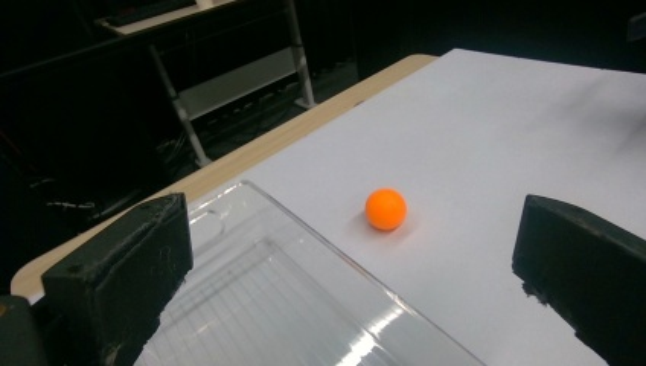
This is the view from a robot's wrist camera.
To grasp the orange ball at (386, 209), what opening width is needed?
4 centimeters
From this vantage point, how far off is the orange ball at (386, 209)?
31 centimeters
